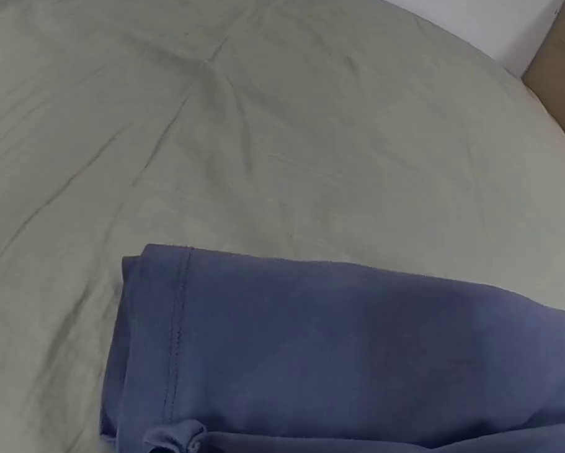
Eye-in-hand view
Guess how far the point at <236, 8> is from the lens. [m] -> 0.424 meters
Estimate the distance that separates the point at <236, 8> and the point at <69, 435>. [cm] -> 49.6 centimeters
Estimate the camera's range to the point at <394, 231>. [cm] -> 21.5 centimeters
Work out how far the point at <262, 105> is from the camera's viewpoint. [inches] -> 10.3 inches
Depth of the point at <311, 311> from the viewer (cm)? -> 13.9 centimeters
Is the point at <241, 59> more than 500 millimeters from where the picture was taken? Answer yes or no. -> no
